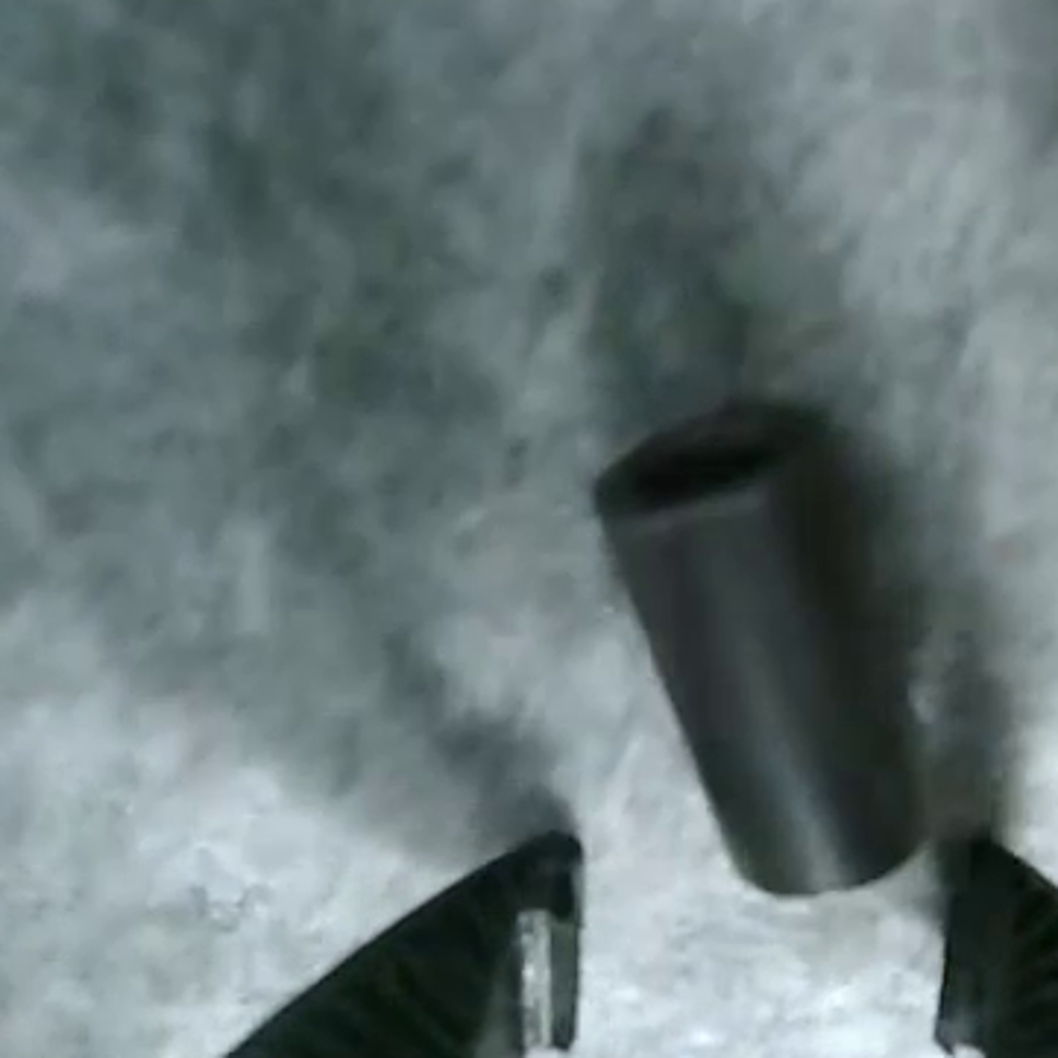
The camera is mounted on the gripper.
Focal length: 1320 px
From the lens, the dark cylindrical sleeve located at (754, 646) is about 9 centimetres away.
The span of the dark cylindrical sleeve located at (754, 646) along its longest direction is 4 centimetres.
